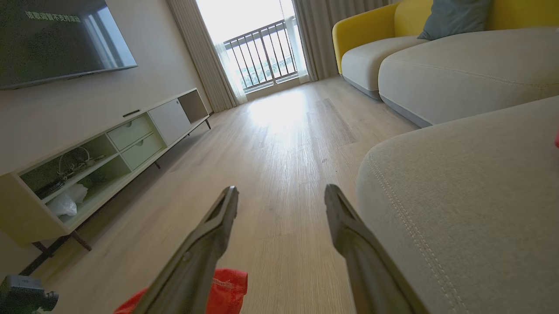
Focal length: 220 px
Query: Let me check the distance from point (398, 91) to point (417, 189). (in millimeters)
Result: Roughly 1061 mm.
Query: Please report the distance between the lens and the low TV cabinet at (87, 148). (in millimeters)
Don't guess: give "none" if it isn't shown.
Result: Roughly 1297 mm.
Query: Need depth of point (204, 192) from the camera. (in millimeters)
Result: Roughly 1235 mm.
